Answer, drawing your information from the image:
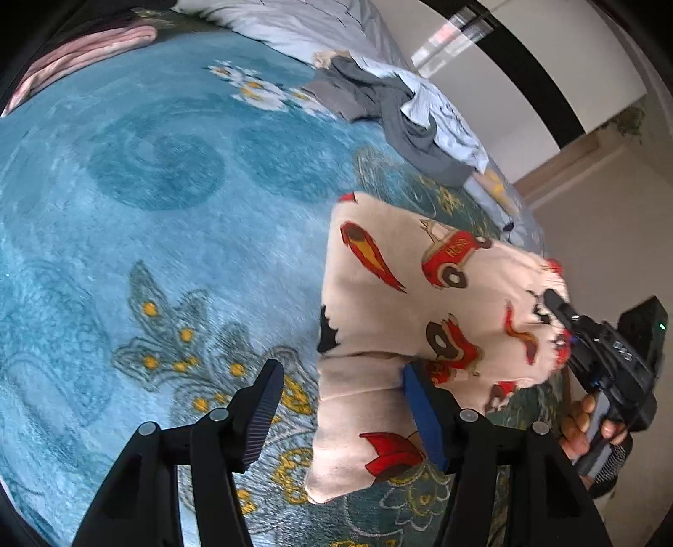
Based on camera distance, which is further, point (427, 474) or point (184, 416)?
point (427, 474)

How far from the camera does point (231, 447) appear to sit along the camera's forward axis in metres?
0.06

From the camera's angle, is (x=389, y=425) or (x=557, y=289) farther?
(x=557, y=289)

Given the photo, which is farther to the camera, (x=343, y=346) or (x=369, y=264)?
(x=369, y=264)

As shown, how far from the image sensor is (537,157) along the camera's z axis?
1.19m

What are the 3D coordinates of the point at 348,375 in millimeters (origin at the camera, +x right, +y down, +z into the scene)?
(4, 37, 119)

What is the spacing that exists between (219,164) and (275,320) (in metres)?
0.14

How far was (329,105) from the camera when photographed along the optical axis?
0.32m

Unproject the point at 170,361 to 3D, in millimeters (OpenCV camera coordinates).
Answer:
(-85, 33, 109)

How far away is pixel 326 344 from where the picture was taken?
0.13m

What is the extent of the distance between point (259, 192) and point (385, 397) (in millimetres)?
169

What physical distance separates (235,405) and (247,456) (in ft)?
0.06

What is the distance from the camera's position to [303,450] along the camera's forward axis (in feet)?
0.42

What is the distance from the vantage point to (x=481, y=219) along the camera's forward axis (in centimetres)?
50.8

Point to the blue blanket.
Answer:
[126,177]

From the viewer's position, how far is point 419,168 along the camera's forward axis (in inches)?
15.99

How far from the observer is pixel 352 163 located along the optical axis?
0.930 ft

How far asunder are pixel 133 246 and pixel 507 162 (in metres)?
1.98
